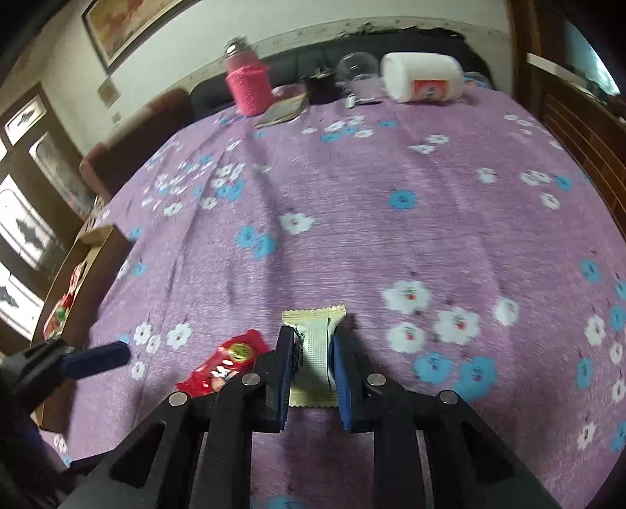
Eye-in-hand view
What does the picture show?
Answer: A black gripper reaches over a table with a purple floral tablecloth, with small wrapped packets in front and bottles and other items at the far end.
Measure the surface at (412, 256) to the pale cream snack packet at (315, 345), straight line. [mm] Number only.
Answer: 84
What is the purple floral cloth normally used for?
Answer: It is used to cover and protect a table.
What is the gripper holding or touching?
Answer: The gripper's jaws are around a pale cream wrapped packet.
